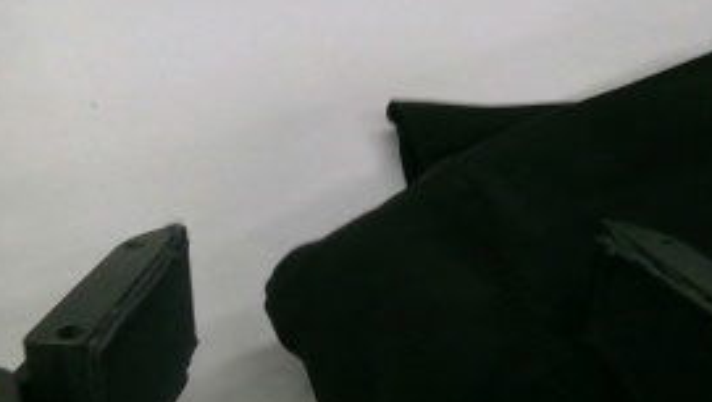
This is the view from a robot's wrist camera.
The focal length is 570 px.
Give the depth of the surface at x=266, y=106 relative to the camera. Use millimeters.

151 millimeters.

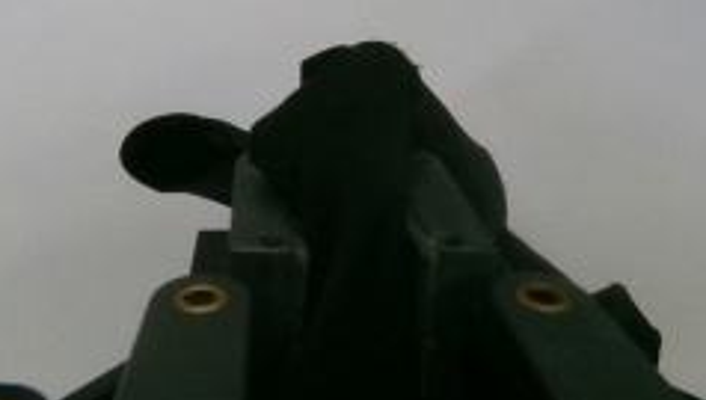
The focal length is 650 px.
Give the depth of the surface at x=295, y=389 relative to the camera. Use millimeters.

75 millimeters.

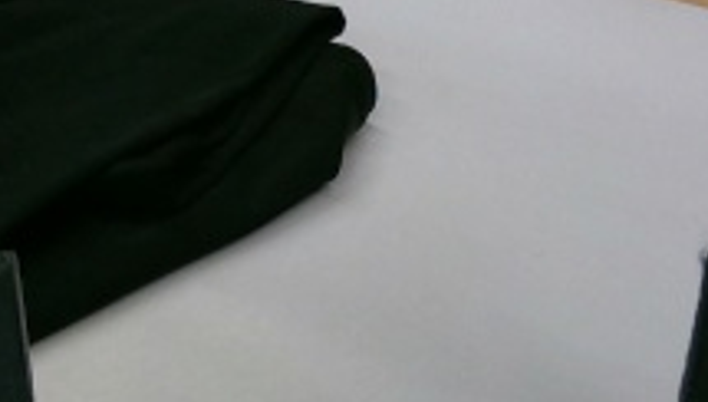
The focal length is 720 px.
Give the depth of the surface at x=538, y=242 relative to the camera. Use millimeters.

233 millimeters.

